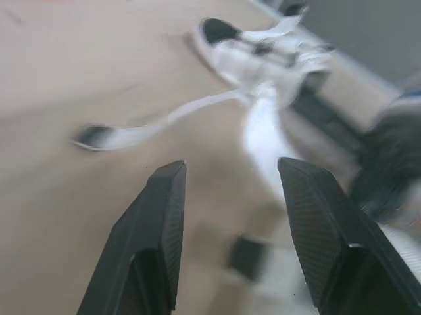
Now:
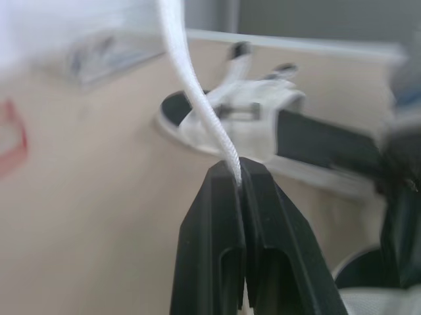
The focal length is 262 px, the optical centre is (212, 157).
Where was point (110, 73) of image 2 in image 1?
out of view
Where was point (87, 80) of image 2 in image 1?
out of view
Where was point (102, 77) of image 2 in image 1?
out of view
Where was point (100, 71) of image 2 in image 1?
out of view
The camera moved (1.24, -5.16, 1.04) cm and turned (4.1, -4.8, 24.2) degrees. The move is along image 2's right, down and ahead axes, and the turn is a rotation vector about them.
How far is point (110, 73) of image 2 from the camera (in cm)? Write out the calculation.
In image 1: out of view, so can't triangulate
Depth by eye ≈ 43.1 cm
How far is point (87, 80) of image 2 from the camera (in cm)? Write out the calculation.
In image 1: out of view, so can't triangulate
Depth by eye ≈ 41.5 cm
